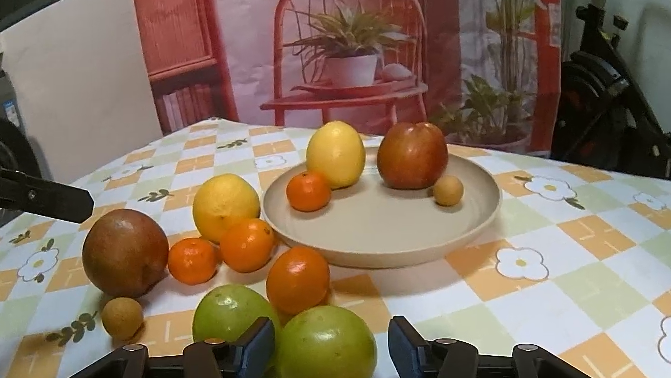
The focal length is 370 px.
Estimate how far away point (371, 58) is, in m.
0.901
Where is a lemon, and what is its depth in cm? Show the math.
Location: (224, 200)
Opposite edges: (194, 223), (251, 187)
Apparent size = √((251 - 194)² + (223 - 187)²) = 67 px
Real size ≈ 5.3 cm
Depth = focal length · real size / apparent size = 370 · 5.3 / 67 = 29.3 cm
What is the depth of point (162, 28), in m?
0.747
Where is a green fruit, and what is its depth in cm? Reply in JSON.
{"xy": [327, 346], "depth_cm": 15.0}
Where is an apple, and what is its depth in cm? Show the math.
Location: (413, 152)
Opposite edges: (377, 156), (448, 156)
Apparent size = 448 - 377 = 71 px
Real size ≈ 6.4 cm
Depth = focal length · real size / apparent size = 370 · 6.4 / 71 = 33.4 cm
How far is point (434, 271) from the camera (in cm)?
24.6
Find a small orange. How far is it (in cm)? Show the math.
Location: (249, 242)
Opposite edges: (222, 258), (273, 233)
Apparent size = √((273 - 222)² + (258 - 233)²) = 57 px
Real size ≈ 4.0 cm
Depth = focal length · real size / apparent size = 370 · 4.0 / 57 = 26.0 cm
